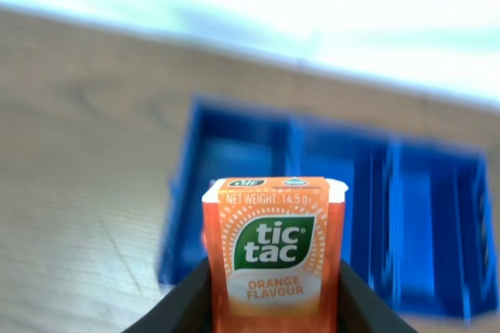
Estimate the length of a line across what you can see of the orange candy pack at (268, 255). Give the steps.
Actual size ≈ 3.3 cm
Edges: (208, 255), (339, 255)
Apparent size = 339 - 208 = 131 px
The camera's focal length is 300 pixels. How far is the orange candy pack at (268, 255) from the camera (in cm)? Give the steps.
Depth = focal length × actual size / apparent size = 300 × 3.3 / 131 = 7.6 cm
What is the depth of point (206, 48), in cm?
38.4
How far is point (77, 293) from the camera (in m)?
0.28
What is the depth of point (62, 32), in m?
0.36
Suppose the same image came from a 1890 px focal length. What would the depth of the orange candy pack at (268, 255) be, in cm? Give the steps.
Depth = focal length × actual size / apparent size = 1890 × 3.3 / 131 = 47.6 cm
